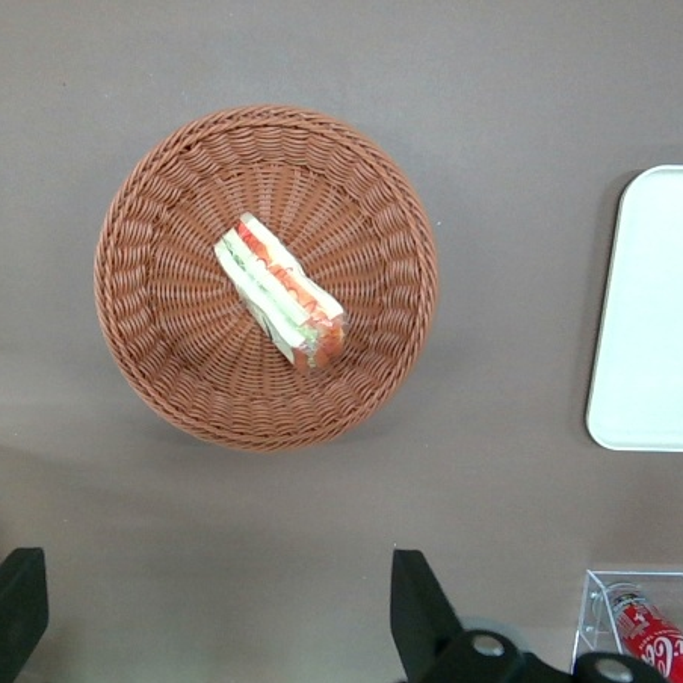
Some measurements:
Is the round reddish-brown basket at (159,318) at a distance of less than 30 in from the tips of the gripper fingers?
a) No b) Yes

b)

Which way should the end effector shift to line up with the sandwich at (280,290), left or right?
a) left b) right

b)

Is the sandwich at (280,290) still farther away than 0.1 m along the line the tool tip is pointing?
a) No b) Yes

b)

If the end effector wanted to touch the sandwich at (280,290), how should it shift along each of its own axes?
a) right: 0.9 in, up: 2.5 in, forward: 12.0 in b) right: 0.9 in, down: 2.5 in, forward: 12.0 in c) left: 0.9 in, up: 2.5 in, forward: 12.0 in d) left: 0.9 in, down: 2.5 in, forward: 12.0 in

a)

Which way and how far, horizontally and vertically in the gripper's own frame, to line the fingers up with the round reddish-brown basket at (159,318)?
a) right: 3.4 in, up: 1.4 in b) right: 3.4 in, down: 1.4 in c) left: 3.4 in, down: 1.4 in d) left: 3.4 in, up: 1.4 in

d)

